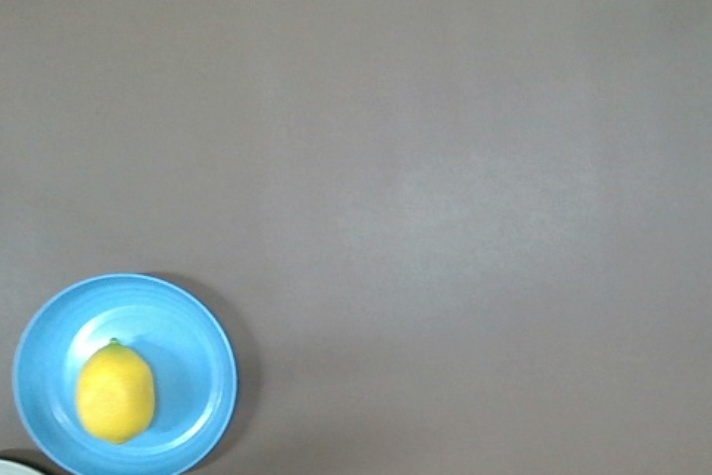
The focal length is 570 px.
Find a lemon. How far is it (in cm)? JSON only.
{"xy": [115, 400], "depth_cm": 48.9}
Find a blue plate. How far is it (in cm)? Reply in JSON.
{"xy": [137, 310], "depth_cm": 54.0}
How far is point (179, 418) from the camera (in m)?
0.548
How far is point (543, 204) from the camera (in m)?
0.573
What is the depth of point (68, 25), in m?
0.525
